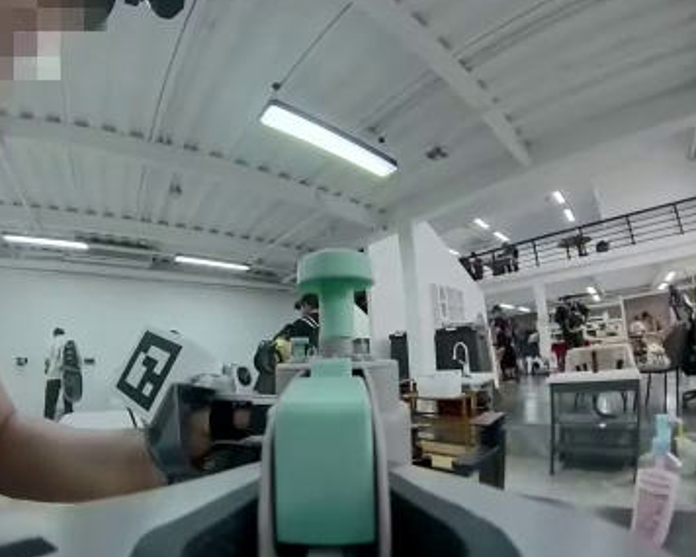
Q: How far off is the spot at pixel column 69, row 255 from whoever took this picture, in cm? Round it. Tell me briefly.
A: The depth of the spot at pixel column 69, row 255 is 346 centimetres.
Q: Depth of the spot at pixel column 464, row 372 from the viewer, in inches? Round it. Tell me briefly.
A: In camera coordinates, the spot at pixel column 464, row 372 has a depth of 108 inches.
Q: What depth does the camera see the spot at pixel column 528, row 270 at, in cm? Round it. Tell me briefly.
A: Looking through the camera, the spot at pixel column 528, row 270 is about 533 centimetres away.
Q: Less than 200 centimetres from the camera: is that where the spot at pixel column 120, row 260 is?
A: No
